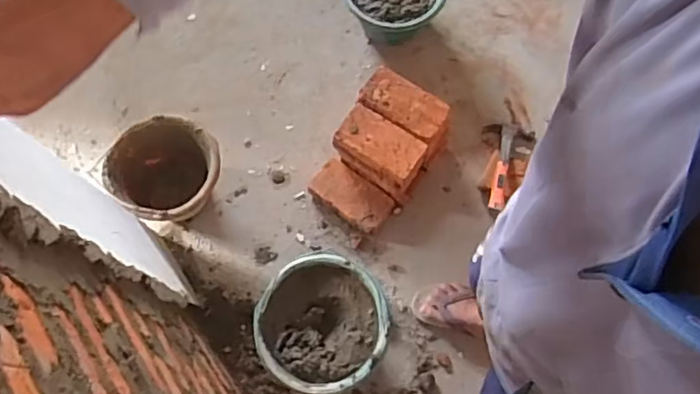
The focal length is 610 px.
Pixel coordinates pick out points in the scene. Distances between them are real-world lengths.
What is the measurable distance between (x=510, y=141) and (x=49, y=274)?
1.088m

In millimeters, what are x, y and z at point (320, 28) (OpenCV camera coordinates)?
(-79, -447, 1622)

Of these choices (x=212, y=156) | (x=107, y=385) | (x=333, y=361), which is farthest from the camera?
(x=212, y=156)

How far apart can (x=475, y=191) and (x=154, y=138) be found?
29.84 inches

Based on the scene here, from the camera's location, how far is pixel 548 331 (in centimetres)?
37.3

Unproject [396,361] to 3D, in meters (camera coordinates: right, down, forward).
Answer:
(0.103, 0.365, 1.358)

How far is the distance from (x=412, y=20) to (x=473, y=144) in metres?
0.335

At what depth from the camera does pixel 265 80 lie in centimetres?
157.7

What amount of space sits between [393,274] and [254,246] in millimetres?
340

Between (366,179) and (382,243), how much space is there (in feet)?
0.513

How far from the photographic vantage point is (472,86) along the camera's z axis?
1580mm

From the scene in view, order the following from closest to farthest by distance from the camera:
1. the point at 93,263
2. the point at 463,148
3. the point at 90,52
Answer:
the point at 90,52 → the point at 93,263 → the point at 463,148

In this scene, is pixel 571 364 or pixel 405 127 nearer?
pixel 571 364

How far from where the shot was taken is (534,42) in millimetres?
1534

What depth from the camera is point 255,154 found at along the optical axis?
1525 millimetres

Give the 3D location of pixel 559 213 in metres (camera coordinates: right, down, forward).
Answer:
(0.121, 0.010, 0.354)

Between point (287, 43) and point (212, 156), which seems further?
point (287, 43)

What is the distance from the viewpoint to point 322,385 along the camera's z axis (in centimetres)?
119.9

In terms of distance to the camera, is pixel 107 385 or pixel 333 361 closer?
pixel 107 385

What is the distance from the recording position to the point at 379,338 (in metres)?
1.206

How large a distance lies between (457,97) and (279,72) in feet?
1.518

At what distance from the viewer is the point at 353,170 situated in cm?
144.5

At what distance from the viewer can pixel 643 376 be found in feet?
0.900
